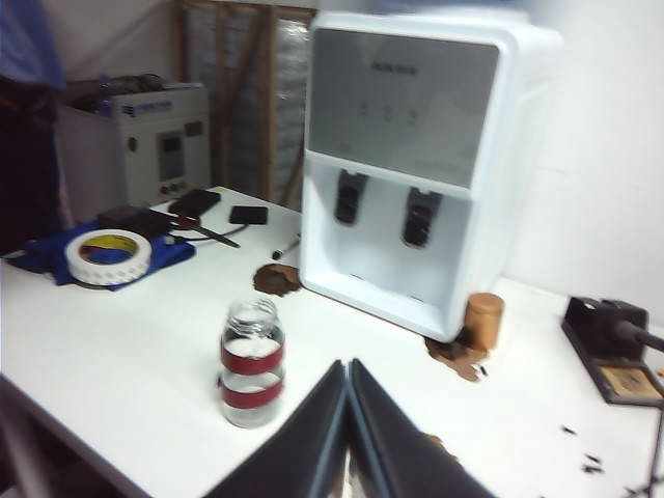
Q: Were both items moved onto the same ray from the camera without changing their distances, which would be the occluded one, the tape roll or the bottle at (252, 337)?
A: the tape roll
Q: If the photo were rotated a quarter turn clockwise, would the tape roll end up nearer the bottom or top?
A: top
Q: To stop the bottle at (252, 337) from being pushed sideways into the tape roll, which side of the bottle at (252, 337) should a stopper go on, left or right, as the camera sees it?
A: left
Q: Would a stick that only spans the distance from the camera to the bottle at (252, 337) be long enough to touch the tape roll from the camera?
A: no
